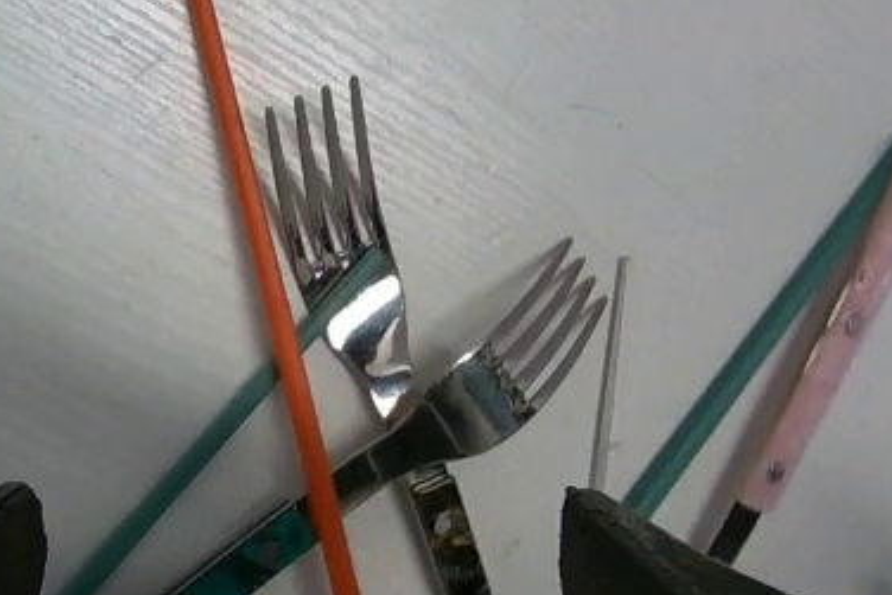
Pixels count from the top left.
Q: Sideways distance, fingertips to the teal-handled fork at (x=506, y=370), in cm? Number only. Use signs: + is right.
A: 5.1
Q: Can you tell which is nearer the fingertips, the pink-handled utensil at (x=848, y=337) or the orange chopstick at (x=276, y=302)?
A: orange chopstick
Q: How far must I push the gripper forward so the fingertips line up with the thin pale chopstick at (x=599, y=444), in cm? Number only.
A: 7.3
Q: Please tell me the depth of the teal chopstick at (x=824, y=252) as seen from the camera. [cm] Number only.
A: 25.8
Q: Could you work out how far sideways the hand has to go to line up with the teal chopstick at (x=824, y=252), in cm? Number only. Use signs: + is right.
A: 14.2
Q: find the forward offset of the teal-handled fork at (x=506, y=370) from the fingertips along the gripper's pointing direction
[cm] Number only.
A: 8.0
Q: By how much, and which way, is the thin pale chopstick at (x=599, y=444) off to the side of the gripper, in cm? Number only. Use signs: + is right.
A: 7.8
